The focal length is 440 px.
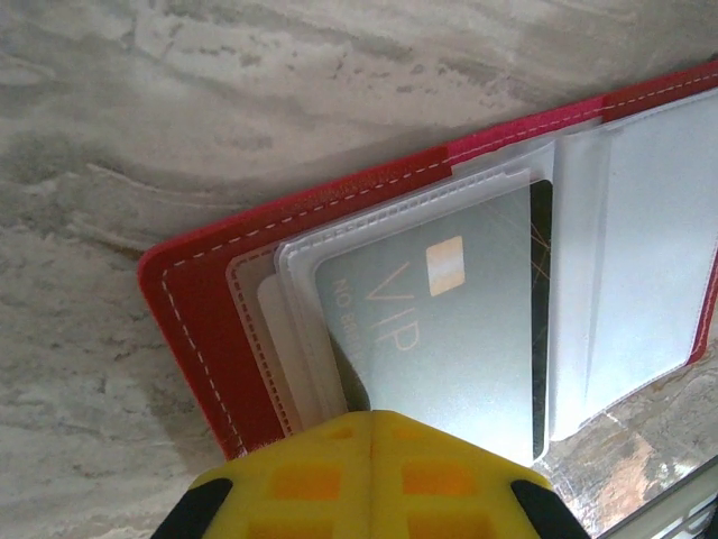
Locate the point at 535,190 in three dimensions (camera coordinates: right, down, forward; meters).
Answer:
(0.037, -0.017, 0.095)

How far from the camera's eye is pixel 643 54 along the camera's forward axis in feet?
0.336

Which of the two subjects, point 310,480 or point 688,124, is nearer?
point 310,480

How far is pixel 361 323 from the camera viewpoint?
8.4cm

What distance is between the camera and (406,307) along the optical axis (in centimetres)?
8.8

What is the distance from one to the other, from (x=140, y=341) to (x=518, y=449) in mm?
106

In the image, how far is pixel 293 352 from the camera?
0.082m

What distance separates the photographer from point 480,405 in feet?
0.359

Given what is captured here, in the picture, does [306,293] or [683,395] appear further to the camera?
[683,395]

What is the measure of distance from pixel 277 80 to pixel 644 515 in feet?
0.868

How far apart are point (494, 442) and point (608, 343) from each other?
4.7 centimetres

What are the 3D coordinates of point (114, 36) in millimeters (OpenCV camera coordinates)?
(-34, -31, 59)

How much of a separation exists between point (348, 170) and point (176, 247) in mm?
33

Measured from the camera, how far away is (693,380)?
0.183 meters

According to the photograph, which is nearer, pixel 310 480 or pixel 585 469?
pixel 310 480

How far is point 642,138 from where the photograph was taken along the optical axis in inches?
4.22

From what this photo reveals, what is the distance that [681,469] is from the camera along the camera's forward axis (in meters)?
0.217

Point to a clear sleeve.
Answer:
(303, 270)
